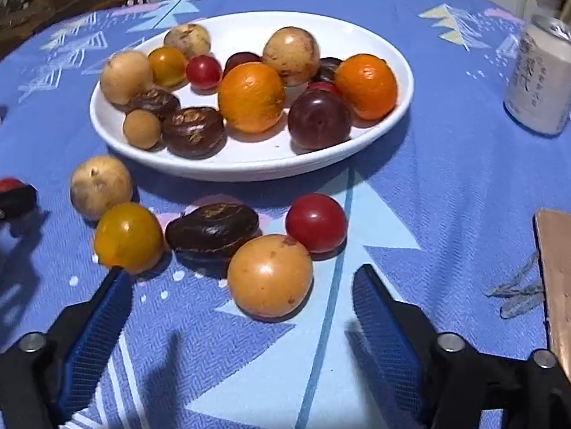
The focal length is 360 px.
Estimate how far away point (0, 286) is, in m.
0.186
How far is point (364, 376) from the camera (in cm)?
13.3
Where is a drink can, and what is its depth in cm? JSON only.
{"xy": [543, 83], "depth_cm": 19.9}
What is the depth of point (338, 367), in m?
0.138
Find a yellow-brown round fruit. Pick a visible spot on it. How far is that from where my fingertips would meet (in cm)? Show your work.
Where the fingertips would meet: pixel (246, 275), depth ≈ 12.9 cm
Yellow-brown round fruit: pixel (272, 269), depth ≈ 15.1 cm
Ahead = object depth - fingertip depth = 15.1 - 12.9 = 2.2 cm
Right of the fingertips ≈ 1.1 cm
Down from the fingertips ≈ 0.3 cm
Distance = sqrt(ahead^2 + right^2 + down^2) = sqrt(2.2^2 + 1.1^2 + 0.3^2) = 2.5 cm
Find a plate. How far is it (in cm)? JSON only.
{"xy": [346, 38], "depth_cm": 32.0}
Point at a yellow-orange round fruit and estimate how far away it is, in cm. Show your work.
Pixel: (252, 93)
Edges: (251, 62), (251, 133)
Size in the image = 133 - 62 = 71 px
Physical size ≈ 4.7 cm
Depth = focal length * physical size / size in the image = 360 * 4.7 / 71 = 23.8 cm
